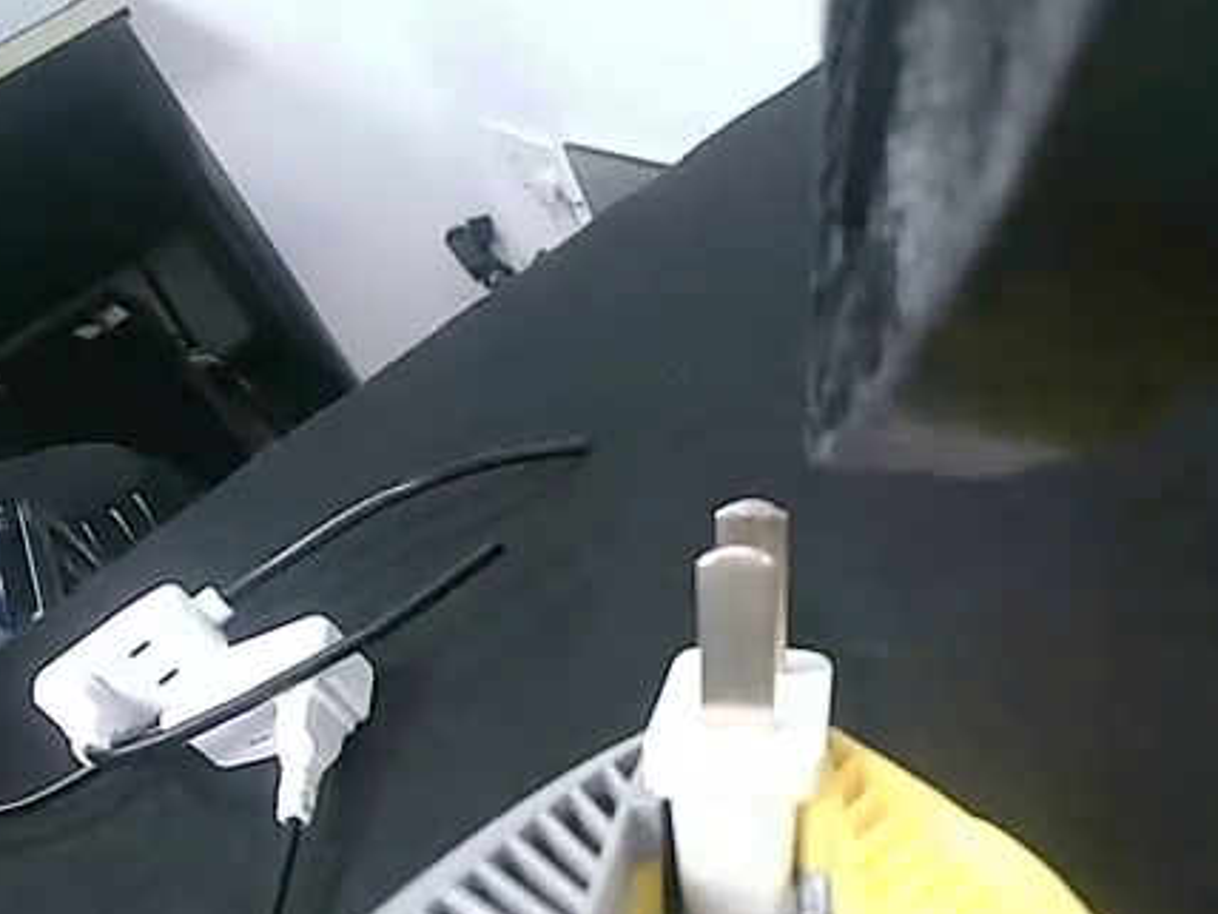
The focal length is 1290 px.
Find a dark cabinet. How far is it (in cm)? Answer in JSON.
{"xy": [58, 232], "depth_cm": 126.8}
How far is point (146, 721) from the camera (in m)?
0.378
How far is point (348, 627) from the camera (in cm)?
39.1
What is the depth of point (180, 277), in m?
1.359
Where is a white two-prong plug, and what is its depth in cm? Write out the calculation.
Pixel: (738, 730)
Endpoints: (645, 781), (801, 809)
Apparent span = sqrt((801 - 645)^2 + (809 - 781)^2) = 158 px
Actual span ≈ 1.4 cm
Depth = focal length * actual span / apparent span = 1290 * 1.4 / 158 = 11.4 cm
